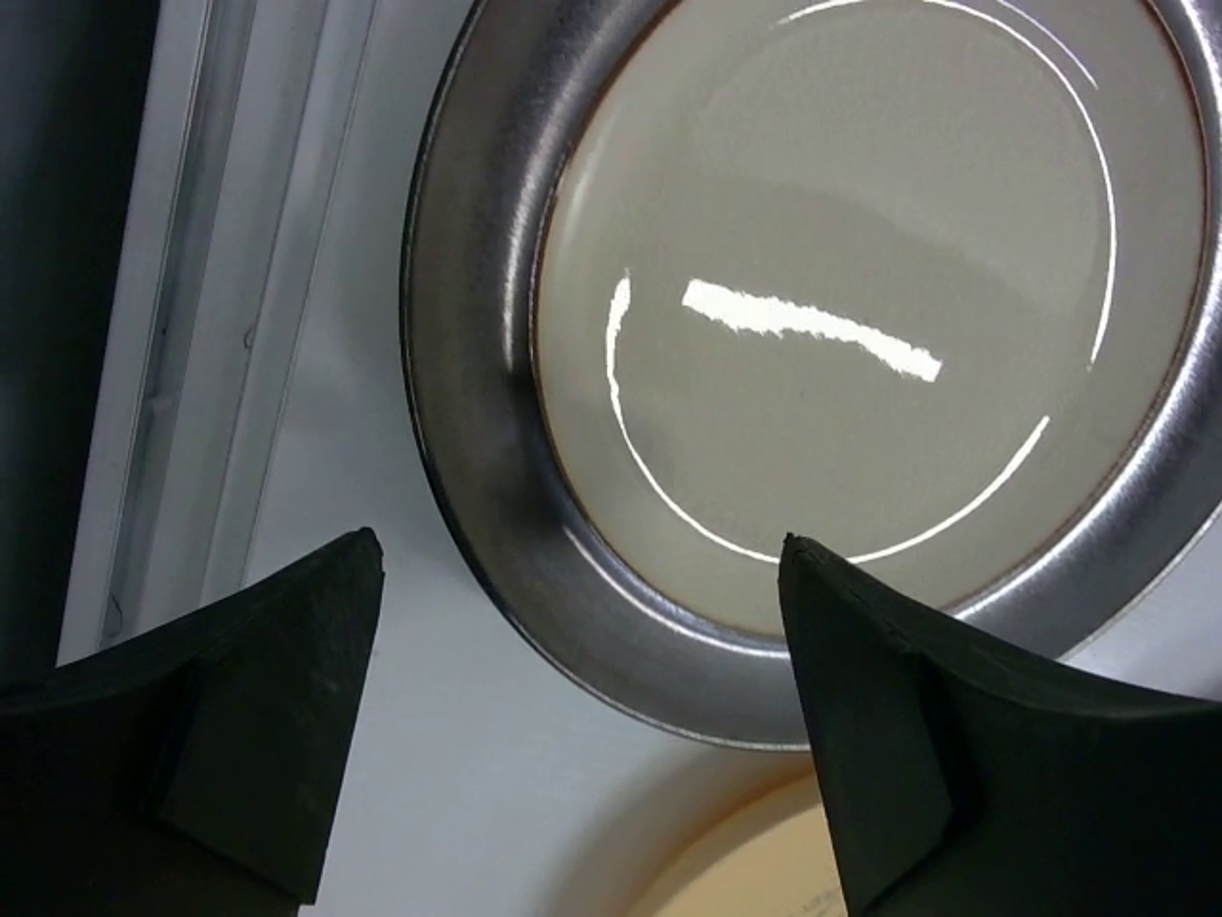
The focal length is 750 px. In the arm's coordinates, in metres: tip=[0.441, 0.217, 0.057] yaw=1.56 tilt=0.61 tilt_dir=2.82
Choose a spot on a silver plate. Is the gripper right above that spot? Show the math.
Silver plate: pixel (531, 65)
Going straight down, the gripper lands at: (565, 509)
Offset right in the picture ≈ -0.006 m
Offset up in the picture ≈ 0.091 m
Picture right, in the arm's axes = (cos(yaw), sin(yaw)) = (cos(1.56), sin(1.56)) = (0.011, 1.000)
Picture up, in the arm's axes = (-sin(yaw), cos(yaw)) = (-1.000, 0.011)
Move = offset right × picture right + offset up × picture up = -0.006 × (0.011, 1.000) + 0.091 × (-1.000, 0.011) = (-0.091, -0.005) m
Target = tip + move = (0.441, 0.217) + (-0.091, -0.005) = (0.350, 0.212) m
Length of the move = √((-0.091)² + (-0.005)²) = 0.091 m
Lined up (within 0.02 m)? 0.091 ≥ 0.02, so no
